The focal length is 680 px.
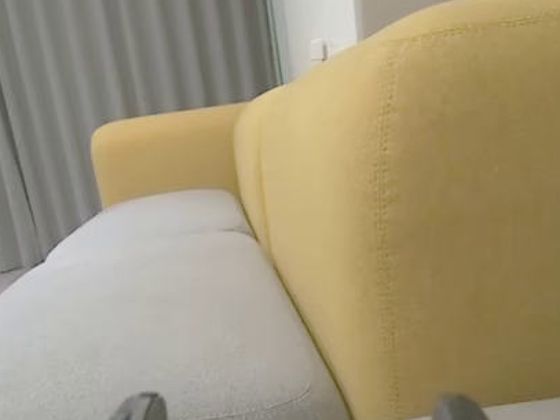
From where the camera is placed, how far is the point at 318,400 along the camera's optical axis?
0.682 metres

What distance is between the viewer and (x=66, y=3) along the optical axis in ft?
11.904

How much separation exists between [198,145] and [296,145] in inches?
76.56

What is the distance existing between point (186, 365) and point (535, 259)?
371 mm

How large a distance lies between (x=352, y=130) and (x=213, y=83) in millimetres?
3156

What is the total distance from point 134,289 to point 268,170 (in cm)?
44.2

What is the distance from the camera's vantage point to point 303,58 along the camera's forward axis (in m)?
2.770

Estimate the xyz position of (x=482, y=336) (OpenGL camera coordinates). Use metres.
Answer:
(0.183, -0.113, -0.599)

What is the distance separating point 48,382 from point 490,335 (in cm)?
46.3

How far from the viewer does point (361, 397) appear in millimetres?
671

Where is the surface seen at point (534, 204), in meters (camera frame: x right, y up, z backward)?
(0.216, 0.004, -0.587)

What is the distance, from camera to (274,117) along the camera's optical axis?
1307mm

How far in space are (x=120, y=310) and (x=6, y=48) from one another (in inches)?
120.46

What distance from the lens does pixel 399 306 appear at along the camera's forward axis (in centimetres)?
60.5

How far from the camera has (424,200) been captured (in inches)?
23.12

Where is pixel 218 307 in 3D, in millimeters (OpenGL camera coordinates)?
(-84, -133, -927)

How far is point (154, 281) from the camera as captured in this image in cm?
109.2

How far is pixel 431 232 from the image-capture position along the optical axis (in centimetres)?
58.9
